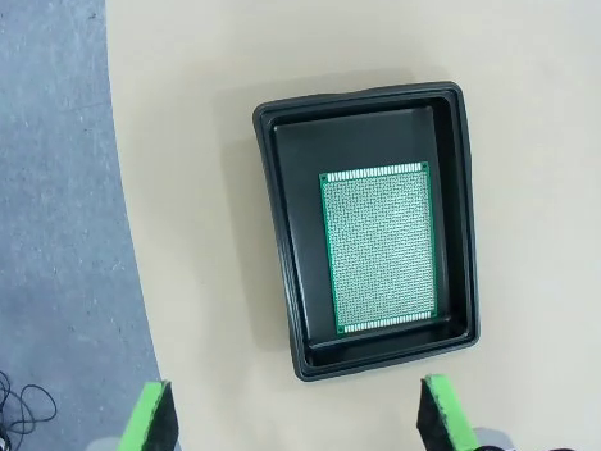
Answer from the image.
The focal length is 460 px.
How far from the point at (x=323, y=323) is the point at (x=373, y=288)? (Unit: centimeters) The distance is about 4.5 cm.
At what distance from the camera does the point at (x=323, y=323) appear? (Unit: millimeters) Somewhere near 333 mm.
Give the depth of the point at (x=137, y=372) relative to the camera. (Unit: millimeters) Depth: 1243 mm.
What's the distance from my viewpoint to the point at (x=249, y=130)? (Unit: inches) Depth: 12.0 in.
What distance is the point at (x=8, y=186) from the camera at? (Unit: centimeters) The camera is 110.4 cm from the point at (x=8, y=186).
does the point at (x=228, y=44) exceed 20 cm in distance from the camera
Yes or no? yes
